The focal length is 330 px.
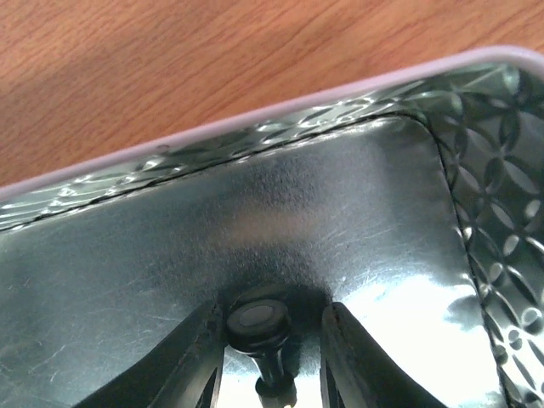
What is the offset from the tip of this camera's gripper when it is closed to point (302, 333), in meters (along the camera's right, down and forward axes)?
(0.007, 0.006, 0.002)

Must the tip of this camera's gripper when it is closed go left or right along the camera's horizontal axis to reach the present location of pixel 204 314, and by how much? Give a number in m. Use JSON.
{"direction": "left", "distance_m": 0.018}

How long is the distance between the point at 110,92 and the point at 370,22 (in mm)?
79

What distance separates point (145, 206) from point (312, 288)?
54mm

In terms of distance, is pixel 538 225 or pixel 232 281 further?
pixel 232 281

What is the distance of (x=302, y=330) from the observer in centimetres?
9.8

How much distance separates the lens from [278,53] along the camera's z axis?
9.7 cm

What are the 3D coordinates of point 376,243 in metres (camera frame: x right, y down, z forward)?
(0.030, 0.012, 0.096)

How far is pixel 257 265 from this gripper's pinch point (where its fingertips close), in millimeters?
15

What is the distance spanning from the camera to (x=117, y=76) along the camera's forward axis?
98 mm

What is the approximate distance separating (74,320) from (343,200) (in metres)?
0.088

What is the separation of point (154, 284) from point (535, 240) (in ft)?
0.313

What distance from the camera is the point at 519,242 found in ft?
0.238

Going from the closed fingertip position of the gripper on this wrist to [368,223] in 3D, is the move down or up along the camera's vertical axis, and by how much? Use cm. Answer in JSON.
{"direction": "up", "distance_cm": 2.6}

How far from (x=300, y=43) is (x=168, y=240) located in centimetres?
6.9

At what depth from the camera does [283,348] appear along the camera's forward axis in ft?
0.322

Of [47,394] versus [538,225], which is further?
[47,394]

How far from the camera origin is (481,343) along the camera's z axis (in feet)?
0.317

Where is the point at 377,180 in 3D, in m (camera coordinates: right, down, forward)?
(0.030, -0.006, 0.096)

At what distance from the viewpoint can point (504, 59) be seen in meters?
0.050

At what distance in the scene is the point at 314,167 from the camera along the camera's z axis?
0.096 meters

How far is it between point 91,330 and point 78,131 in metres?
0.060

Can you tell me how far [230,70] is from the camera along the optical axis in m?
0.097

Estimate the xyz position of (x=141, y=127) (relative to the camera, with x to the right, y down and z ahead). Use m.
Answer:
(-0.039, -0.022, 0.098)
